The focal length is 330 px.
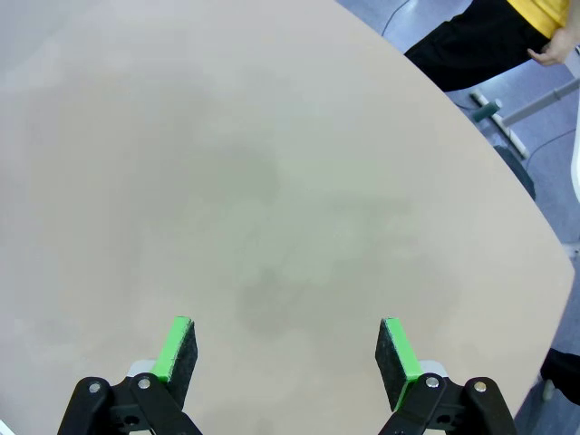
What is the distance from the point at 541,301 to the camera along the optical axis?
0.343 m

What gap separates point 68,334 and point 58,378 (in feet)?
0.149

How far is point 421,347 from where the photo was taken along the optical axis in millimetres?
293

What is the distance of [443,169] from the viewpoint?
327 mm

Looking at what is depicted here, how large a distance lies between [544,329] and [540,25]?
0.708 m

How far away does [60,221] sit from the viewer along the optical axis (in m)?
0.236

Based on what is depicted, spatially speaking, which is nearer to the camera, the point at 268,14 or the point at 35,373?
the point at 35,373

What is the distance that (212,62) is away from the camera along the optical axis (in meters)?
0.286

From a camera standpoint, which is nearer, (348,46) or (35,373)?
(35,373)

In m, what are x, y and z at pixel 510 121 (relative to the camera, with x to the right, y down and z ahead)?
(1.216, -0.568, 1.475)

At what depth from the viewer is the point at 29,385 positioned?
205 mm

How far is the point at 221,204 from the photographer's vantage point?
0.885 feet

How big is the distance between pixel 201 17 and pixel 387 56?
0.696 feet

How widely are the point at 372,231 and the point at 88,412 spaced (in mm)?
268

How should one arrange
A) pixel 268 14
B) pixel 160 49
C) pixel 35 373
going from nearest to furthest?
pixel 35 373, pixel 160 49, pixel 268 14

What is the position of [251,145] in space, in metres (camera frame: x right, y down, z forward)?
(-0.035, -0.070, 0.282)

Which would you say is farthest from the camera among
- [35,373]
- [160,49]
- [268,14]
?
[268,14]

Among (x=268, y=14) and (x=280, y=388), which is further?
(x=268, y=14)

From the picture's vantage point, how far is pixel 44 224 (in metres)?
0.231

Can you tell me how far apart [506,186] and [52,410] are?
556mm

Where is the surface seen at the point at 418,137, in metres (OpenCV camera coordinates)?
(0.135, -0.093, 0.325)

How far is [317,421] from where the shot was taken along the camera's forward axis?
261 millimetres

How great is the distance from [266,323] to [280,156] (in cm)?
14.5
